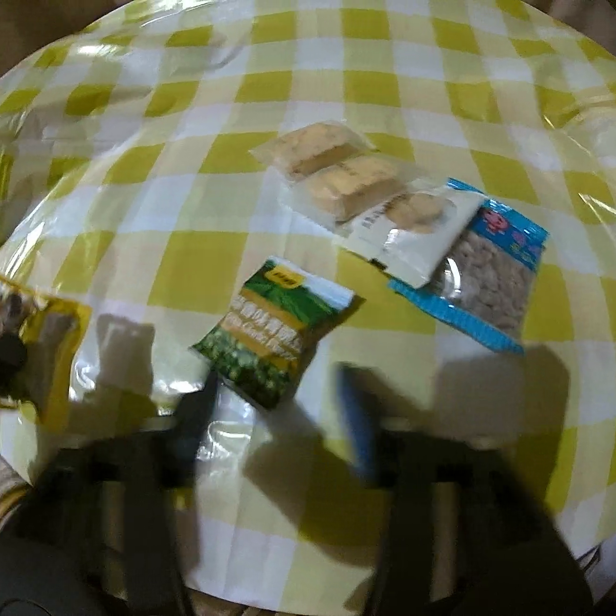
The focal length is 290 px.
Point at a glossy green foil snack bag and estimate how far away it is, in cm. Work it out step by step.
Position in the image: (276, 332)
Edges: (229, 386), (315, 276)
Apparent span = √((315 − 229)² + (386 − 276)²) = 140 px
True span ≈ 6.9 cm
Distance = focal length × true span ÷ apparent span = 290 × 6.9 ÷ 140 = 14.3 cm
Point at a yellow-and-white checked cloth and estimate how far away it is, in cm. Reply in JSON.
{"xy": [191, 180], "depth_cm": 21.2}
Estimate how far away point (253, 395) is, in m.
0.13
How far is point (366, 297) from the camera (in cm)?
15.0
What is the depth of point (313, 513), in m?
0.11
